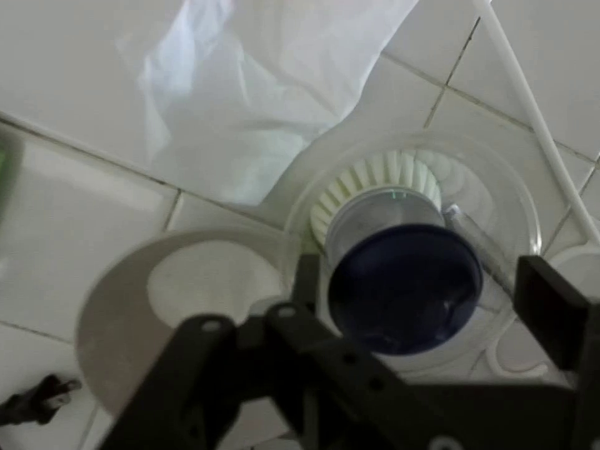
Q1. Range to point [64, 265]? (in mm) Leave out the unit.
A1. 267

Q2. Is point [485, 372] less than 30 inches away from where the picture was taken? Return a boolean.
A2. True

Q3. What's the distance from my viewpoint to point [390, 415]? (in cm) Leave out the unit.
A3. 7.6

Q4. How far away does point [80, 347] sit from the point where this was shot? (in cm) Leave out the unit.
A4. 21.5

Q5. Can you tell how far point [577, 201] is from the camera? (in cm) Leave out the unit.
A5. 26.9

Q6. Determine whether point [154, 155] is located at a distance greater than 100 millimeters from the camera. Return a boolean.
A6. True

